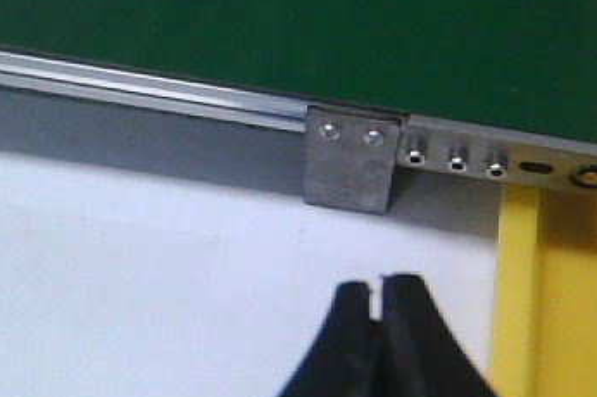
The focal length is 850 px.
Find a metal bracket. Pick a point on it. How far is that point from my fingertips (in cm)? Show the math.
Where the fingertips would meet: at (399, 346), depth ≈ 11.7 cm
Metal bracket: at (351, 145), depth ≈ 29.9 cm
Ahead = object depth - fingertip depth = 29.9 - 11.7 = 18.2 cm
Right of the fingertips ≈ -1.2 cm
Down from the fingertips ≈ -2.0 cm
Straight-line distance = √(ahead² + right² + down²) = √(18.2² + (-1.2)² + (-2.0)²) = 18.3 cm
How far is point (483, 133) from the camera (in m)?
0.29
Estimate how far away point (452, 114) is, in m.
0.29
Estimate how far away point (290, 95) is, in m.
0.29
